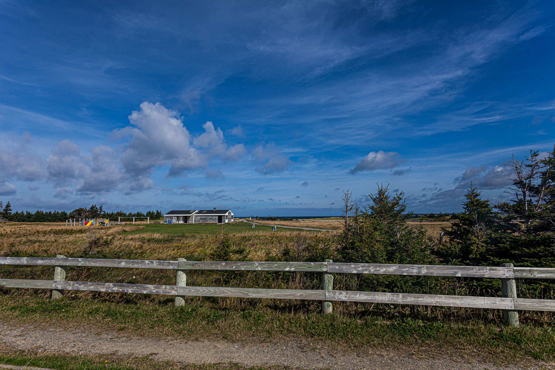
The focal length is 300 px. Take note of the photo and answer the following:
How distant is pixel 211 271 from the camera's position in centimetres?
1046

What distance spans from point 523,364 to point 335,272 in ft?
10.8

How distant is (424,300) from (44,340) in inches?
278

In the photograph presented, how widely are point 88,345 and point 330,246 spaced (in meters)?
7.08

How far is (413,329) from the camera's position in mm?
5496

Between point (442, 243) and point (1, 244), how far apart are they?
24.1 meters

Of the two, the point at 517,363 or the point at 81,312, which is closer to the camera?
the point at 517,363

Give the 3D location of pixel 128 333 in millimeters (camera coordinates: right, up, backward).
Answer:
(-2820, -2799, -5586)

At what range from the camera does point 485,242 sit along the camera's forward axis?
8.71 metres

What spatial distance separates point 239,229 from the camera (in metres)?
42.7

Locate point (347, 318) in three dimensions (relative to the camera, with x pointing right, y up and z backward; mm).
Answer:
(1418, -2691, -5949)

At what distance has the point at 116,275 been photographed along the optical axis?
977 centimetres

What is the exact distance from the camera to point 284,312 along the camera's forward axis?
653 cm

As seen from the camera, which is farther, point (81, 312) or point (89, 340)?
point (81, 312)

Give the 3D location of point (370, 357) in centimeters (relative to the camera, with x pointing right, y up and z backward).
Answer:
(146, -270, -463)

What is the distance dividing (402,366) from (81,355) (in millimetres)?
4974

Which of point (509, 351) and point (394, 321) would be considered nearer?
point (509, 351)

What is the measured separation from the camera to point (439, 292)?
22.9ft

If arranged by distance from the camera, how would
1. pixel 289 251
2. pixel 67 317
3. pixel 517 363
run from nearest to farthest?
pixel 517 363 → pixel 67 317 → pixel 289 251

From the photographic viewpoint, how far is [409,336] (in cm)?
528

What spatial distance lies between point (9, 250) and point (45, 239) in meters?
10.8

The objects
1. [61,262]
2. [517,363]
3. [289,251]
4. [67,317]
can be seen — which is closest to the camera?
[517,363]

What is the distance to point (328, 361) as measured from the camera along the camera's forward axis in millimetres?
4520
